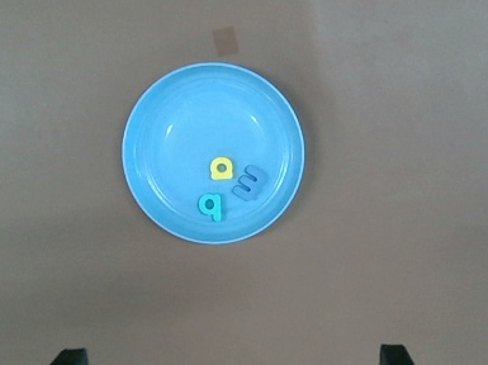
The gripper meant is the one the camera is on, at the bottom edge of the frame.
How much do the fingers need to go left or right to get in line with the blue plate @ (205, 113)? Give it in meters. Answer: left 0.059 m
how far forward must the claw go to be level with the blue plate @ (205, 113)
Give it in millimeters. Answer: 392 mm
